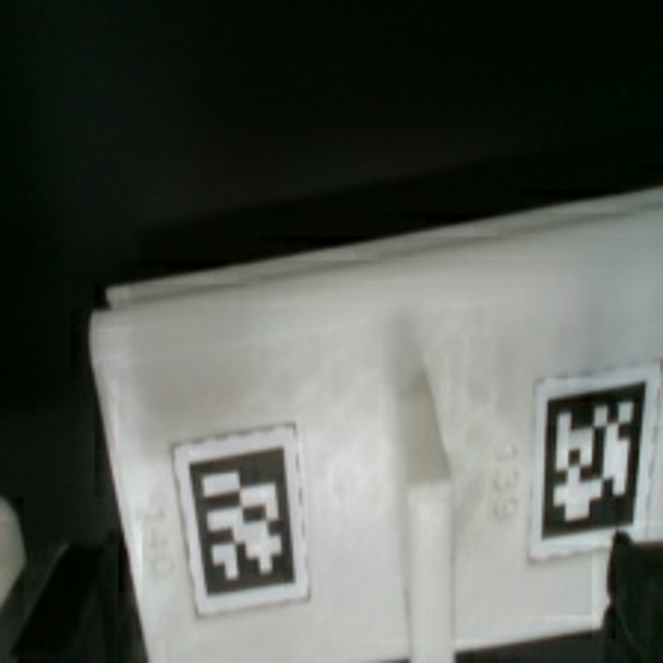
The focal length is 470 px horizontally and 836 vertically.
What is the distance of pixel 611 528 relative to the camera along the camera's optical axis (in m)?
0.103

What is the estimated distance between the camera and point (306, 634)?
10.8cm

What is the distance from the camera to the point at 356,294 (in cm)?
9.1

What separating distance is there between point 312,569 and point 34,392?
6.7 cm

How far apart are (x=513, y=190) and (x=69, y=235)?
9.4cm

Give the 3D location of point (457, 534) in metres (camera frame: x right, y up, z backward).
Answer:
(0.026, -0.026, -0.102)

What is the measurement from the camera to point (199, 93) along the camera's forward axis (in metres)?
0.093

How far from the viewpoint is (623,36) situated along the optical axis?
92 millimetres

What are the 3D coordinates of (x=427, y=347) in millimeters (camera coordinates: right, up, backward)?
(18, -2, -93)

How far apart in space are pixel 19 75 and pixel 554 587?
12.8 cm

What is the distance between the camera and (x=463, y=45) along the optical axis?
92 millimetres

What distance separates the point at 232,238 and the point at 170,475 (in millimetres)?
31

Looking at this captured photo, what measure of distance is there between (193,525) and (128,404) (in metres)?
0.020

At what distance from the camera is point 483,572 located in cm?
10.4

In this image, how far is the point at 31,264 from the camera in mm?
100

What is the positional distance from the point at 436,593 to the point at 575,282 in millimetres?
43

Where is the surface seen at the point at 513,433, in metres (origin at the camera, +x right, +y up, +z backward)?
(0.037, -0.013, -0.097)

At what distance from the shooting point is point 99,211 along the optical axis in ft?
0.322
